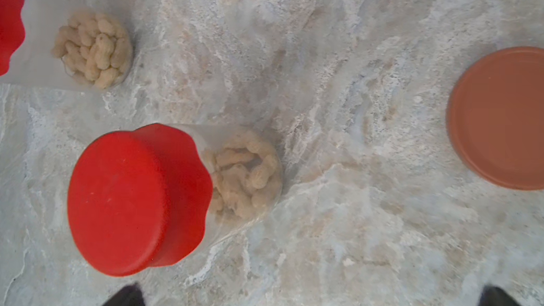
> Swinging the camera right or left would put the brown lid closer to the centre of view. Which is it?
[A] left
[B] right
[B]
> Suppose the image were accidentally flipped horizontally. Would the jar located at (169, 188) then show up to the left or right of the brown lid?
[A] right
[B] left
[A]
> If the gripper was sweeping leftward in the camera view to line up with the jar and stopped now, which describes its error, stopped short or overshot?
[A] stopped short
[B] overshot
[A]
